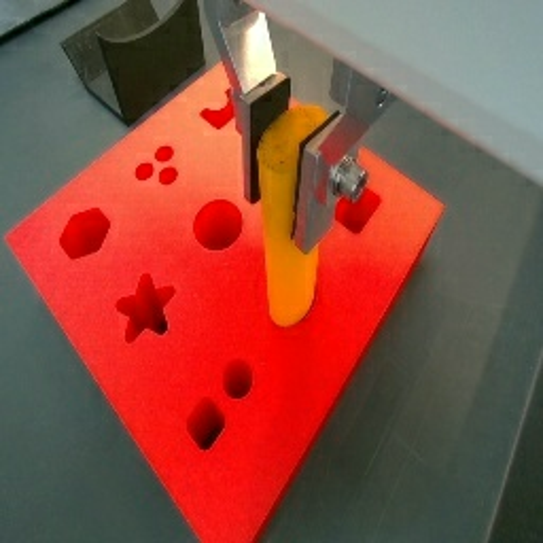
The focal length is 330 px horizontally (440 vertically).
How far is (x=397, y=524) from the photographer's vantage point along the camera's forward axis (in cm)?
20.2

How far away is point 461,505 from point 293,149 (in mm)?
198

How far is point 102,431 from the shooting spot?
226mm

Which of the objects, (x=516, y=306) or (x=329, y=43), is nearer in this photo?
(x=329, y=43)

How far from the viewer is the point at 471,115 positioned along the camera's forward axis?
0.198 feet

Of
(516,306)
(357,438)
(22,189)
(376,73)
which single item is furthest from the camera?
(22,189)

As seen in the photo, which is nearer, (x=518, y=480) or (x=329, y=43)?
(x=329, y=43)

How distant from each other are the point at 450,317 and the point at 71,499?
0.941ft

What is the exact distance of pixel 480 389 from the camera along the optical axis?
0.24 m

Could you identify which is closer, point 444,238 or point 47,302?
point 47,302

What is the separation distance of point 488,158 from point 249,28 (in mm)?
319

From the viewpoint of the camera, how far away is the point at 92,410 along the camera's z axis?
0.763ft

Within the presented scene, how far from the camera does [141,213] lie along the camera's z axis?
24.3 cm

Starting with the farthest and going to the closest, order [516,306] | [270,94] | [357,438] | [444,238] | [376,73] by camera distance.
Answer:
[444,238], [516,306], [357,438], [270,94], [376,73]

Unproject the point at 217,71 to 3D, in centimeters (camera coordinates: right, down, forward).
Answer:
(-4.6, -14.6, 31.7)

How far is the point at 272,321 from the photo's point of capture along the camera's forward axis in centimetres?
20.5

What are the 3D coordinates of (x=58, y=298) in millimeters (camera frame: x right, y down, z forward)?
(-134, 12, 213)

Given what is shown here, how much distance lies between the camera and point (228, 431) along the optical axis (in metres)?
0.18

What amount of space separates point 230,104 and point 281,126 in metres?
0.19

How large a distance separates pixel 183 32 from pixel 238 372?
0.31m

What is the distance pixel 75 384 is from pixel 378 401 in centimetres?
21.9

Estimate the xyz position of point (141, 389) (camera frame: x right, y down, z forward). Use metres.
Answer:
(-0.070, 0.049, 0.188)

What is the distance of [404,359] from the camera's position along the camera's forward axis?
24.7 centimetres
